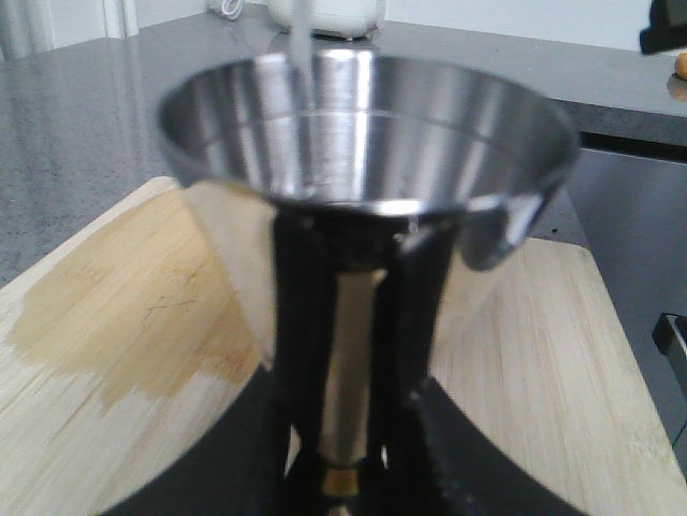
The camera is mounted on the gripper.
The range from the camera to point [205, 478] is 6.8 cm.
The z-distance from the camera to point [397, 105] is 13.0 cm.
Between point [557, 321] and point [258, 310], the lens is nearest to point [258, 310].
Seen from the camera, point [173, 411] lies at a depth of 18.8 cm.
